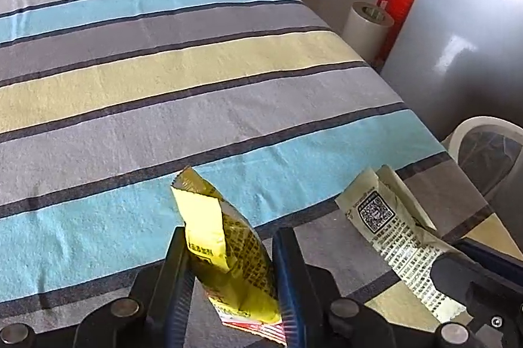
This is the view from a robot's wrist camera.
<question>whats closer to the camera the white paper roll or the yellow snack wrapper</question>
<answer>the yellow snack wrapper</answer>
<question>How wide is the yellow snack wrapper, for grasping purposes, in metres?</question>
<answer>0.02 m</answer>
